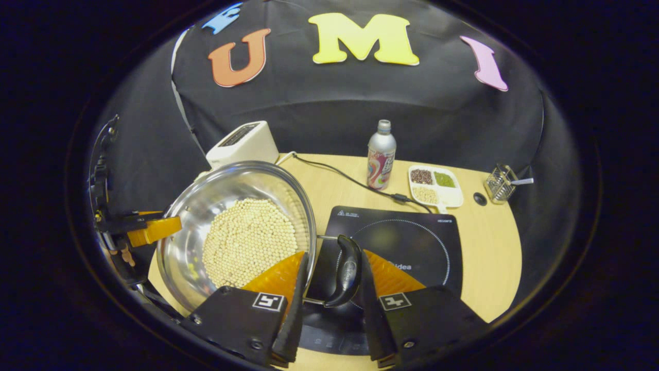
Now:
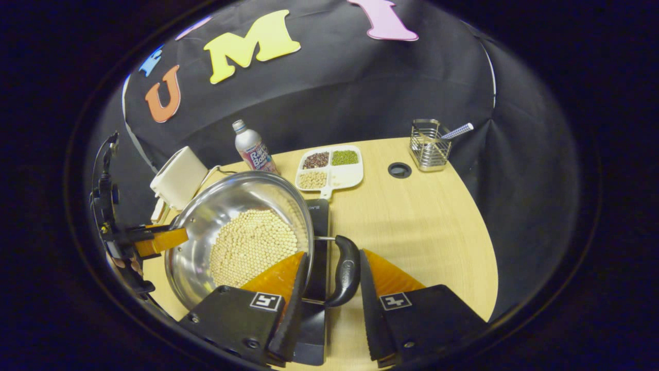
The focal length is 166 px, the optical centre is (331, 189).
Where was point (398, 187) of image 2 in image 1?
[481, 213]
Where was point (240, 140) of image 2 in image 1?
[379, 141]
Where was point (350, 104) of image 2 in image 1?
[443, 130]
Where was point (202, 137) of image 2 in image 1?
[278, 115]
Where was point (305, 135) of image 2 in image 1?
hidden
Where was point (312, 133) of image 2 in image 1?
[402, 145]
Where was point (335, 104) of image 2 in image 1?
[432, 126]
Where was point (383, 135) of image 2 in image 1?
[456, 161]
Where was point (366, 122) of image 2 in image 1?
[448, 148]
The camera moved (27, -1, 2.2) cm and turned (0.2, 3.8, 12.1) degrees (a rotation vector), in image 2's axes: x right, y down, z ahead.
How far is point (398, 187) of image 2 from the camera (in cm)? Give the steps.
In image 1: (481, 213)
Lens distortion: too large to triangulate
Estimated depth ≈ 32.2 cm
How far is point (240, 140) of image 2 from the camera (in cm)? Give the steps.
In image 1: (379, 141)
Lens distortion: too large to triangulate
Estimated depth ≈ 32.7 cm
